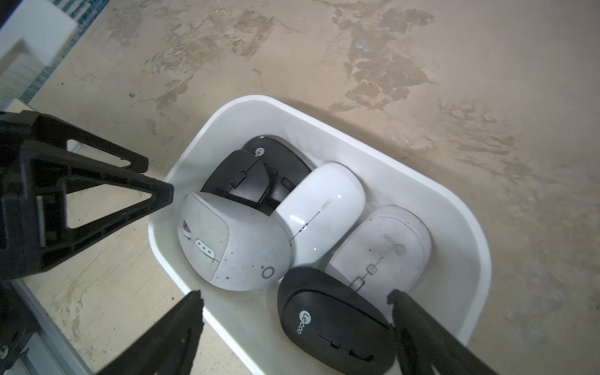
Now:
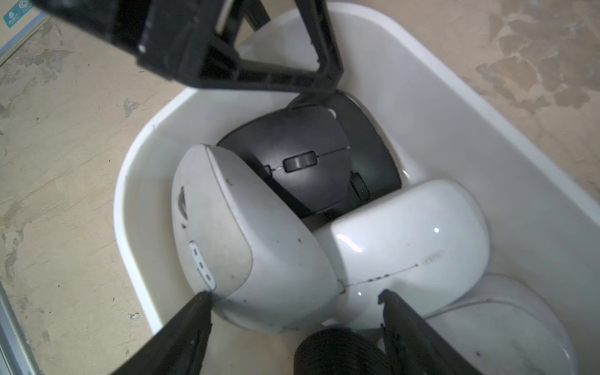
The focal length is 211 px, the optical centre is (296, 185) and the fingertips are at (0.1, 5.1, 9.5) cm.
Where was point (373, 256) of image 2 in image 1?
[298, 216]
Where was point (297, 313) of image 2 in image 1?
[264, 251]
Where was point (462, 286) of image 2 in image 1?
[350, 216]
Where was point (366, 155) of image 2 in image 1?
[286, 165]
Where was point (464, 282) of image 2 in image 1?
[350, 213]
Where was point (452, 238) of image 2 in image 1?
[334, 191]
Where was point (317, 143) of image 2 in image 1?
[243, 166]
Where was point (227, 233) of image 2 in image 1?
[211, 221]
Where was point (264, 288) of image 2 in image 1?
[239, 239]
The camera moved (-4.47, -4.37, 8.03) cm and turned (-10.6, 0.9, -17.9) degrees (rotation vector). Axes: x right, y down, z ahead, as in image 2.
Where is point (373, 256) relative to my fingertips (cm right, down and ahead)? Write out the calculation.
Match in image 1: (298, 216)
Lens distortion: small
Corrected for the turn = (298, 216) rotated by (10.6, -0.9, 17.9) degrees = (291, 176)
Shift in x = 291 − 373 = -82 px
Pixels from centre = 291 − 296 = -5 px
Depth = (focal length × move right − pixels from centre × move ahead) / shift = (211 × (-4.47) − (-5) × 8.03) / (-82) = (-943.17 − (-40.15)) / (-82) = -903.02 / (-82) = 11.0 cm
Right of the camera ≈ 4.1 cm
Down from the camera ≈ 3.4 cm
Offset = (right, down, depth) − fingertips = (4.1, 3.4, 11.0) − (0.1, 5.1, 9.5) = (4.0, -1.7, 1.5) cm
Is that point where the fingertips would close? no
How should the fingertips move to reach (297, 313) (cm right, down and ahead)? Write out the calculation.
Match in image 1: (264, 251)
Lens distortion: small
Corrected for the turn = (264, 251) rotated by (10.6, -0.9, 17.9) degrees = (250, 198)
Shift in y = 198 − 313 = -115 px
Pixels from centre = 198 − 185 = 13 px
Depth = (focal length × move down − pixels from centre × move ahead) / shift = (211 × (-4.37) − 13 × 8.03) / (-115) = (-922.07 − 104.39) / (-115) = -1026.46 / (-115) = 8.9 cm
Right of the camera ≈ 0.1 cm
Down from the camera ≈ 5.1 cm
Offset = (right, down, depth) − fingertips = (0.1, 5.1, 8.9) − (0.1, 5.1, 9.5) = (0.0, 0.0, -0.6) cm
Is that point where the fingertips would close? yes
